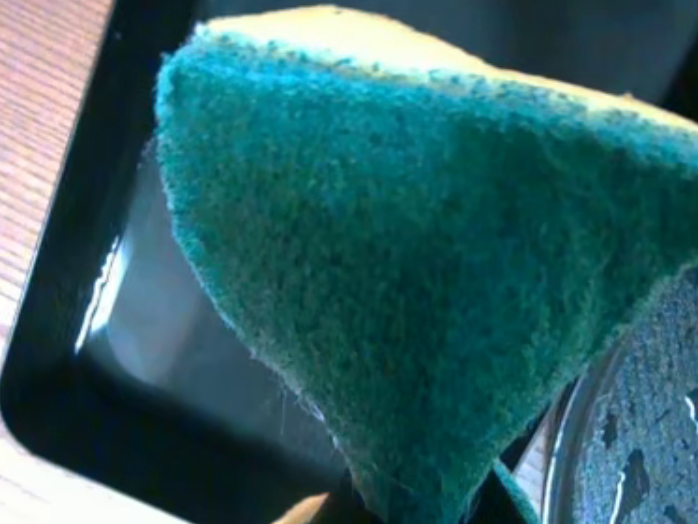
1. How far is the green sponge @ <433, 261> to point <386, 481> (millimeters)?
29 millimeters
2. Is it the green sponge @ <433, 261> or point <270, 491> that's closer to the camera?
the green sponge @ <433, 261>
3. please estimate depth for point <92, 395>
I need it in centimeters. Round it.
27 centimeters
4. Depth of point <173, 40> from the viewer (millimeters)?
234 millimeters
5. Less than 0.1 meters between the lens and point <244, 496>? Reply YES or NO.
NO
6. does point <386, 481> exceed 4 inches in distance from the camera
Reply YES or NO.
NO
